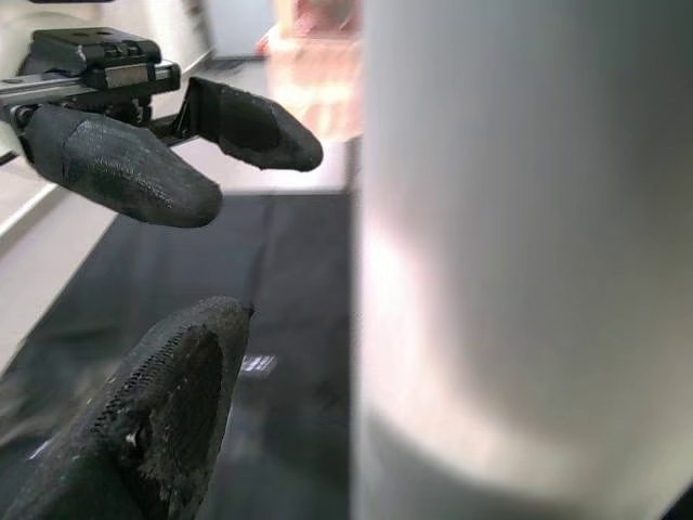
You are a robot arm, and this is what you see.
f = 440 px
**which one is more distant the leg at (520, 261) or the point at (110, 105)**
the point at (110, 105)

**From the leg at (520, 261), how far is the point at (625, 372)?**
about 2.5 cm

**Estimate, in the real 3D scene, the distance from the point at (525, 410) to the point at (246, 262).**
about 30.2 cm

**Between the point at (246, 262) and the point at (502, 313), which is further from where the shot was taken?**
the point at (246, 262)

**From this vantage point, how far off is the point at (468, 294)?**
about 6.2 cm

